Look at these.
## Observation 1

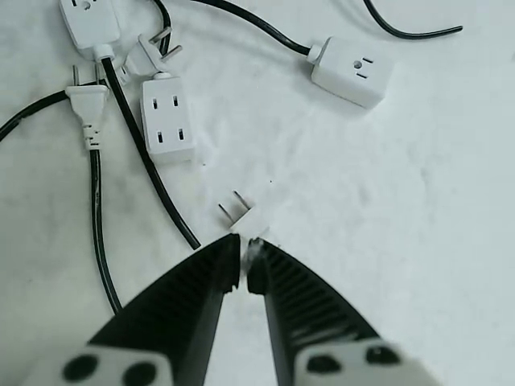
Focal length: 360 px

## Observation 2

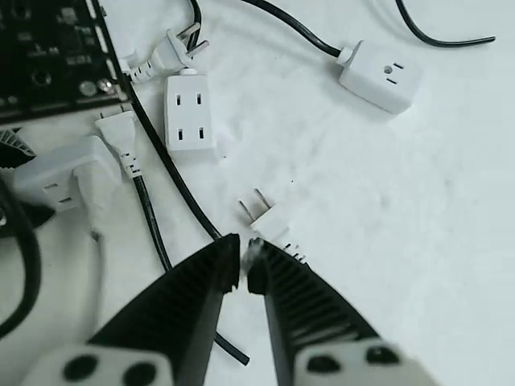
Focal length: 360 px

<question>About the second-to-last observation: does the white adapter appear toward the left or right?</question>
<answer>Right.</answer>
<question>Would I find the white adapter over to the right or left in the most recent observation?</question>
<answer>Left.</answer>
